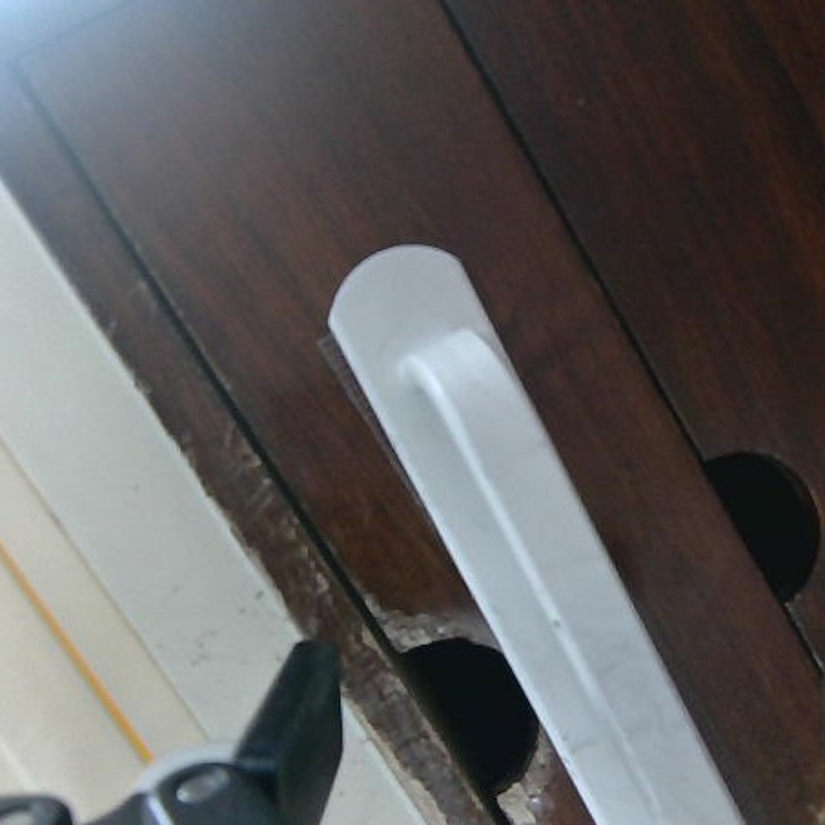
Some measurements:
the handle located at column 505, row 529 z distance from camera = 5.8 inches
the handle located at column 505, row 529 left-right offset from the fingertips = 0.5 inches left
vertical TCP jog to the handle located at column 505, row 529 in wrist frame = 0.9 inches up
